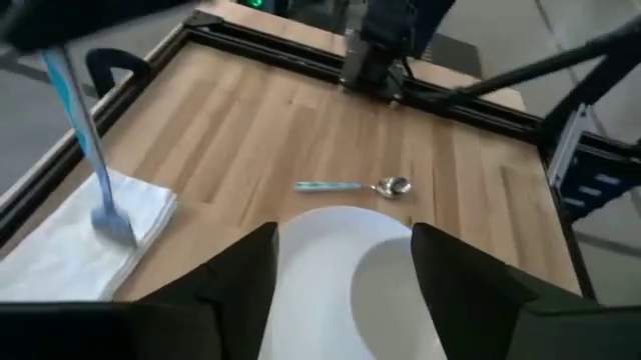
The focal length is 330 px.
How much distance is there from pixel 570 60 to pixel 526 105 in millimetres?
200

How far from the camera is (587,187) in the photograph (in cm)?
72.6

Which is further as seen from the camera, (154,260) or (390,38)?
(390,38)

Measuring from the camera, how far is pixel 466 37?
265.7 centimetres

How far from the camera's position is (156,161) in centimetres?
45.5

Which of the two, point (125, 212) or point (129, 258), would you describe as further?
point (125, 212)

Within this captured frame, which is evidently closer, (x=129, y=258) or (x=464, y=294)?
(x=464, y=294)

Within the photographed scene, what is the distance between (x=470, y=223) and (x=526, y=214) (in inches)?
4.78

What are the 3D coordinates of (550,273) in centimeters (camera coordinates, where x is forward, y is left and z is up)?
(48.7, -34.5, -13.7)

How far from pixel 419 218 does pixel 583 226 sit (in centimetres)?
139.2

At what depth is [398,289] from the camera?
0.42m

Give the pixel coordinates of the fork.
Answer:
[85,140]

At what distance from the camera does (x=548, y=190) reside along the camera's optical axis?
60.2cm

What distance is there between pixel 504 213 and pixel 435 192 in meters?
0.12

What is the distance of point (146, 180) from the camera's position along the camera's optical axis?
43.4cm

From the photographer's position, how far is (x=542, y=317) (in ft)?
0.18

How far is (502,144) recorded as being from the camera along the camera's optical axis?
657mm

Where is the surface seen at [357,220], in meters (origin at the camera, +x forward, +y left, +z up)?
(0.449, -0.047, -0.052)
